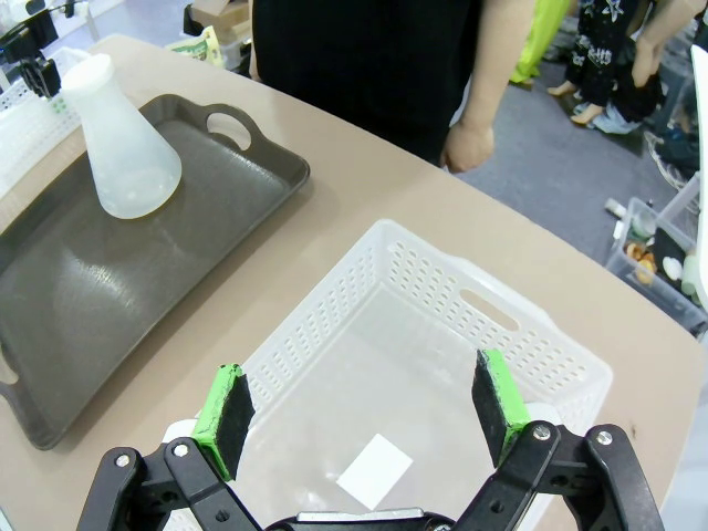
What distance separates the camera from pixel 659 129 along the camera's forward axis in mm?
1754

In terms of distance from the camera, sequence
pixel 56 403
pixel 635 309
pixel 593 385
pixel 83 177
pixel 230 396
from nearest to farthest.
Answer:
pixel 230 396
pixel 593 385
pixel 56 403
pixel 635 309
pixel 83 177

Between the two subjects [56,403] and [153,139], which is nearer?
[56,403]

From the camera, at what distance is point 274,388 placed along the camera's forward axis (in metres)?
0.302

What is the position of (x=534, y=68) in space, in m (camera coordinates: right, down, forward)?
(0.963, -1.114, 1.803)

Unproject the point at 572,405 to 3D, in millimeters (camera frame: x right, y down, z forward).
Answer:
(171, 102, 273)

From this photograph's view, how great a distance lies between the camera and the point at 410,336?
1.111 feet

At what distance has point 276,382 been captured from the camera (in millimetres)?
295

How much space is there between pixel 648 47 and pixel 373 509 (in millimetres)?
2053

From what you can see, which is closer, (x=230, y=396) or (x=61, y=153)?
(x=230, y=396)

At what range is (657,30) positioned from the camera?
1152mm

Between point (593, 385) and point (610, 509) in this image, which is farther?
point (593, 385)

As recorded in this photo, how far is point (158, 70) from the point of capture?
0.554 metres

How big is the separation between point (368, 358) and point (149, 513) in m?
0.256

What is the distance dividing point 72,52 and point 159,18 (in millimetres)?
2806

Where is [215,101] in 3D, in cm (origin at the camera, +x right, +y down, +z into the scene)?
(-19.5, -24.3, 50.1)

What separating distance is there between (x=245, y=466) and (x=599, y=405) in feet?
0.875

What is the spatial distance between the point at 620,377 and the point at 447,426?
0.591 ft

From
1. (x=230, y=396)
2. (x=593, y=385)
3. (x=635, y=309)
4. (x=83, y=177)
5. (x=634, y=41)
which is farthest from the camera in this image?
(x=634, y=41)

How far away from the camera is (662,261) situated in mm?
1170

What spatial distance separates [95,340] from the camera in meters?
0.329

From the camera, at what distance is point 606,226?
4.689ft

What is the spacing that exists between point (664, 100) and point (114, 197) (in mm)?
2500
